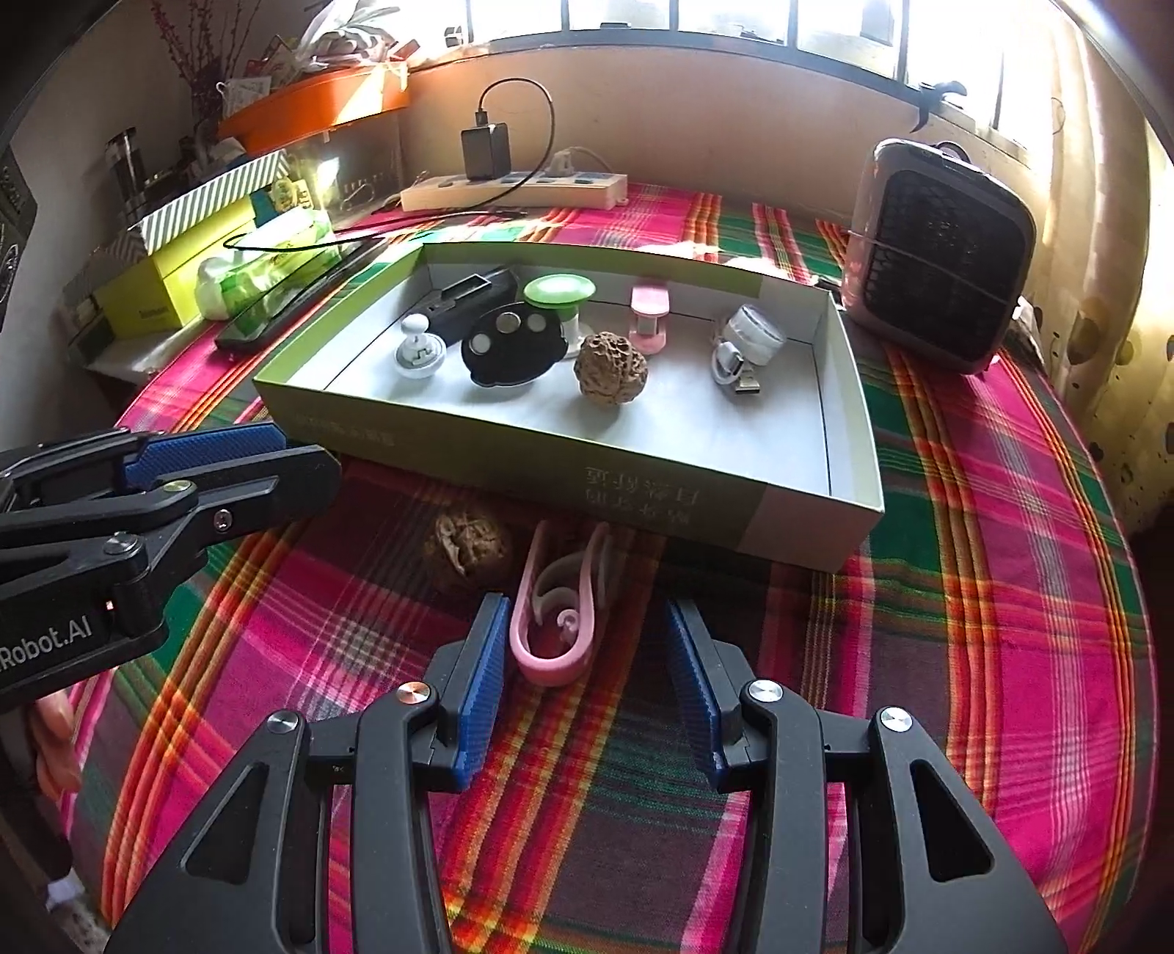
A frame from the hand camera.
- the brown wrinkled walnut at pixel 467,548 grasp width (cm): 2.5
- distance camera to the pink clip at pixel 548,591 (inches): 5.1
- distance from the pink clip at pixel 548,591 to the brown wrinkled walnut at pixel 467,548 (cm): 2.8
